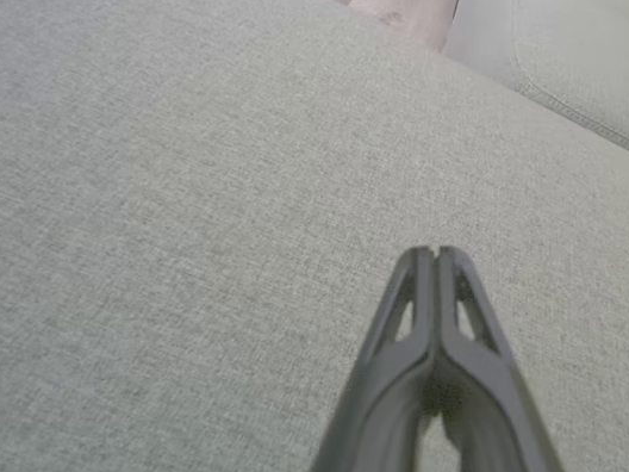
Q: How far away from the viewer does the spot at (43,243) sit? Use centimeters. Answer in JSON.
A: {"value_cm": 19.5}
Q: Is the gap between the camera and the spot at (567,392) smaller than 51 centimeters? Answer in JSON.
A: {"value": true}
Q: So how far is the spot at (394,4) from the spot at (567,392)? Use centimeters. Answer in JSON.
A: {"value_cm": 164.0}
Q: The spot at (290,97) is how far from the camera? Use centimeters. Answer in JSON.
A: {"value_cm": 29.6}
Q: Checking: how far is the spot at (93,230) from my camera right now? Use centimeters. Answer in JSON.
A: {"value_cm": 20.4}
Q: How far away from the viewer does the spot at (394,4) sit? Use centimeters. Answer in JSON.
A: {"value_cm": 166.7}
